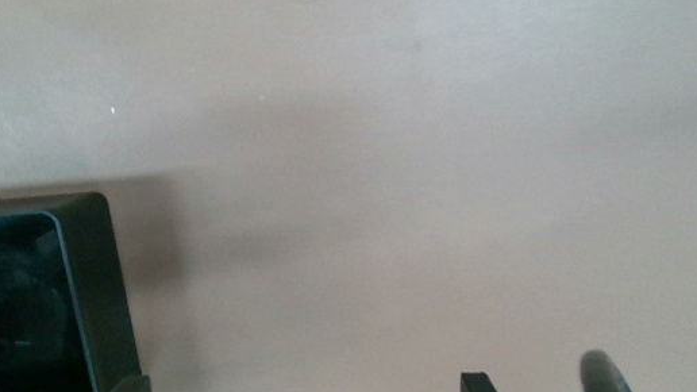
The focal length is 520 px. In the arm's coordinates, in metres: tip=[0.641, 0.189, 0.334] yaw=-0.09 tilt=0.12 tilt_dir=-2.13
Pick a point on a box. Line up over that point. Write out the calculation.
Box: pixel (95, 284)
Going straight down, the gripper lands at: (344, 176)
Error right in the image ≈ -0.215 m
Error up in the image ≈ -0.081 m
Image right, in the arm's axes = (cos(yaw), sin(yaw)) = (cos(-0.09), sin(-0.09)) = (0.996, -0.090)
Image up, in the arm's axes = (-sin(yaw), cos(yaw)) = (0.090, 0.996)
Move = error right × image right + error up × image up = -0.215 × (0.996, -0.090) + (-0.081) × (0.090, 0.996) = (-0.221, -0.061) m
New position = tip + move = (0.641, 0.189) + (-0.221, -0.061) = (0.420, 0.128) m
Length of the move = √((-0.221)² + (-0.061)²) = 0.229 m
Already lined up (within 0.02 m)? 0.229 ≥ 0.02, so no
